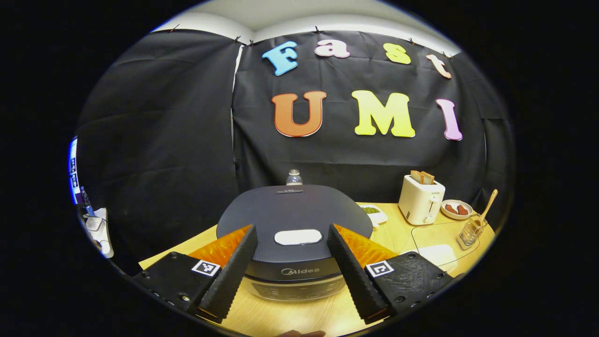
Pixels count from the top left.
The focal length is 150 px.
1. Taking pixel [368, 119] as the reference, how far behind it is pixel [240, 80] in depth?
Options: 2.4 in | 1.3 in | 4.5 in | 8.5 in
4.5 in
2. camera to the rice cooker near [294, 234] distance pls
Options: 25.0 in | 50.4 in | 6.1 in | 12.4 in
6.1 in
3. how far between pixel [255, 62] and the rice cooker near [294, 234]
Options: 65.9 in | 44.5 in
44.5 in
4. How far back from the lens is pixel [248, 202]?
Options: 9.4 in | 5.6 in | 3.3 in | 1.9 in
9.4 in
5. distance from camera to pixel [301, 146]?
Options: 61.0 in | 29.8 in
29.8 in
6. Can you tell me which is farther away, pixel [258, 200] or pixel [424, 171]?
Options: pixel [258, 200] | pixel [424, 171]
pixel [424, 171]
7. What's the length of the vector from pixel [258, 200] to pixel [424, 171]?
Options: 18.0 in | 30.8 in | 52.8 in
30.8 in
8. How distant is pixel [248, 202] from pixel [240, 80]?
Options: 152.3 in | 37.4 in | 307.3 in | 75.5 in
37.4 in
